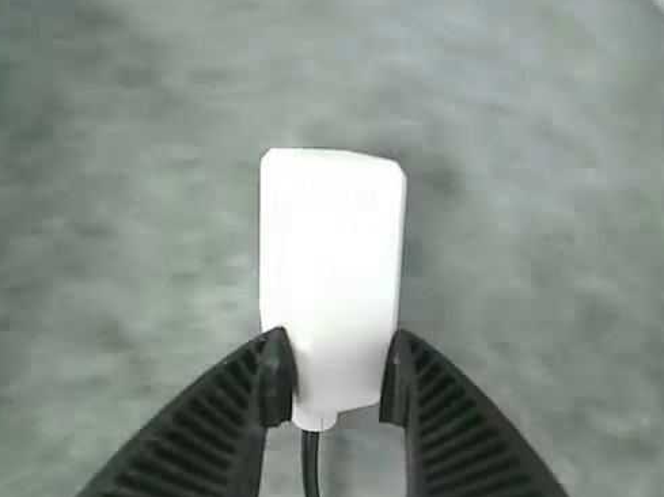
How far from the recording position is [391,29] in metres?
0.131

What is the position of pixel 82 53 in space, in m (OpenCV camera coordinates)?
(-0.053, -0.041, 0.134)

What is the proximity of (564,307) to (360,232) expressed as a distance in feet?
0.184

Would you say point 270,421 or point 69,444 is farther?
point 69,444

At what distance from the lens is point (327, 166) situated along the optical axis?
0.111 meters

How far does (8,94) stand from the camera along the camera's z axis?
136 millimetres

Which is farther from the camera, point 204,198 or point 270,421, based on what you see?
point 204,198

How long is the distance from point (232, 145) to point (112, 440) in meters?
0.074

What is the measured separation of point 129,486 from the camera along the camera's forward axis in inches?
3.44

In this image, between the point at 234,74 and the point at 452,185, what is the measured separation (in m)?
0.053

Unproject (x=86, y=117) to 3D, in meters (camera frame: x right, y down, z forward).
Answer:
(-0.052, -0.028, 0.136)

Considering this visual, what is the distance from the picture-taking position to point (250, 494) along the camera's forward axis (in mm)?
95

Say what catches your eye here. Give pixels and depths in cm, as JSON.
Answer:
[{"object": "white socket", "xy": [330, 269], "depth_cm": 11.5}]

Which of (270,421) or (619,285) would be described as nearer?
(270,421)

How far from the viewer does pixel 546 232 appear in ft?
0.446

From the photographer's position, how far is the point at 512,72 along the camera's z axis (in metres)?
0.131

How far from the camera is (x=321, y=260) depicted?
115 mm

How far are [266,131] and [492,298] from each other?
2.48 inches
